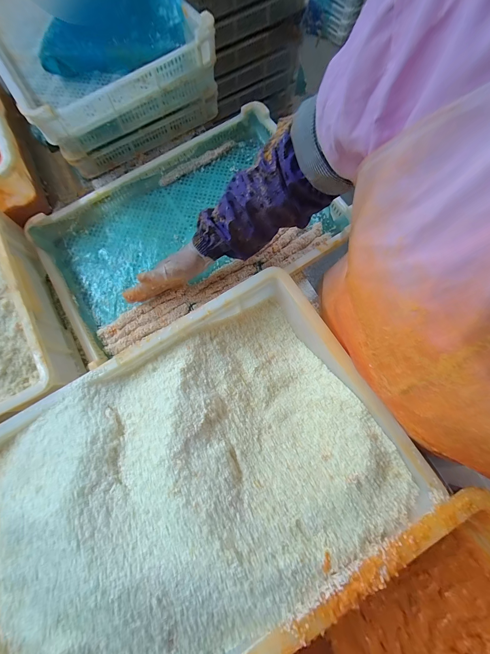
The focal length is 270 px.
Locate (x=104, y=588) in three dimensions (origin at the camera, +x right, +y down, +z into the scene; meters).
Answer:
(-0.158, 0.294, 0.299)

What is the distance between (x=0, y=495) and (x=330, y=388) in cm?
52.6

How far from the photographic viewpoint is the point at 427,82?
0.583ft

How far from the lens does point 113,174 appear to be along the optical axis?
2.292 feet

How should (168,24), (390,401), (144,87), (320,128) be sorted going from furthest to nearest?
(168,24) → (144,87) → (390,401) → (320,128)

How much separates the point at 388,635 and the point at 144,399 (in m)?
0.530

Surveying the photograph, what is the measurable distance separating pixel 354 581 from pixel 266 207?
1.655 feet

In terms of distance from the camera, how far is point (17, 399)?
0.427 m

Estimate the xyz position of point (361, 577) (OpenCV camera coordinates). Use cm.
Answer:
(13.9, 29.7, 31.5)

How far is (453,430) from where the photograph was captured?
26.0 centimetres

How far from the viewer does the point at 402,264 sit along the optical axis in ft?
0.744

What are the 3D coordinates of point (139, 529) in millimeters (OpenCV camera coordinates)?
(-133, 255, 334)

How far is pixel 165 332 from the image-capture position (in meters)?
0.424

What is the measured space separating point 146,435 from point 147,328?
0.746 ft

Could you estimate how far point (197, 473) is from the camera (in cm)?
35.7

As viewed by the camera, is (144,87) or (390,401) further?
(144,87)

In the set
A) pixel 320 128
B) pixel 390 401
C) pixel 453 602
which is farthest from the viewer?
pixel 453 602

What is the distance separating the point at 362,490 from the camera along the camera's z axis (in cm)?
36.9

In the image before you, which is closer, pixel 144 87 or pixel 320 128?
pixel 320 128

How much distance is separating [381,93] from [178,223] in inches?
18.85

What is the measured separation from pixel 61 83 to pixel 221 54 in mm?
434

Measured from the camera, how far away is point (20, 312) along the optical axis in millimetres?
462

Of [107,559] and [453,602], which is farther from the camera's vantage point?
[453,602]
